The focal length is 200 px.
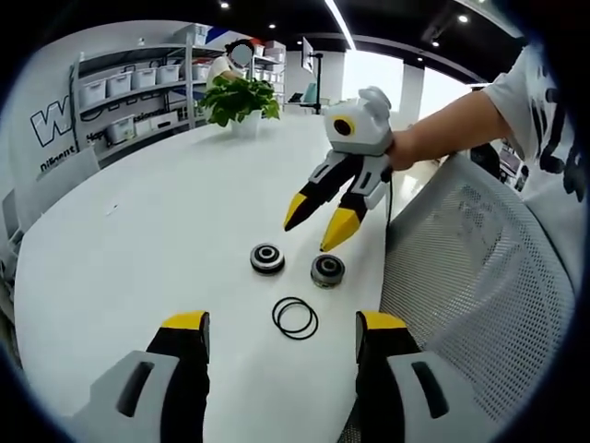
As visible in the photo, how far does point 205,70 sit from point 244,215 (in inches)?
108.45

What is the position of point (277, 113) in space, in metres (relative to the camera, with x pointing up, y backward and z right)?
(0.463, -0.711, -0.066)

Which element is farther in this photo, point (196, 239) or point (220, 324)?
point (196, 239)

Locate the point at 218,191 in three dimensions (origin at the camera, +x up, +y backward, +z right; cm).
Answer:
(7.4, -40.2, -16.4)

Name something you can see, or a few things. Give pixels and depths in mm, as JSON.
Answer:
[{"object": "potted plant", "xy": [239, 98], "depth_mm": 662}]

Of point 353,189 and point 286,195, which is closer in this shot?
point 353,189

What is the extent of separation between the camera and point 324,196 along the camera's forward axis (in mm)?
246

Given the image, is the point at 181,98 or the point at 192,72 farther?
the point at 181,98

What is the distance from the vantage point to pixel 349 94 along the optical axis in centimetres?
407.2

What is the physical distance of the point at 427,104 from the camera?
341.2cm

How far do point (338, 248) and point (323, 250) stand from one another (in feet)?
0.33

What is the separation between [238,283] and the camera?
0.23 metres

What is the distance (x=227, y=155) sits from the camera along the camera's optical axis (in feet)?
1.96

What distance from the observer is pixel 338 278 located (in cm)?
22.3

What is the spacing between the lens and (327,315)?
20.1cm

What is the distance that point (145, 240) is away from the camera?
0.27m

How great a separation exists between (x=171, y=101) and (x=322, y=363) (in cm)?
312.4

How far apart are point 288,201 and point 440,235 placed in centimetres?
27.6
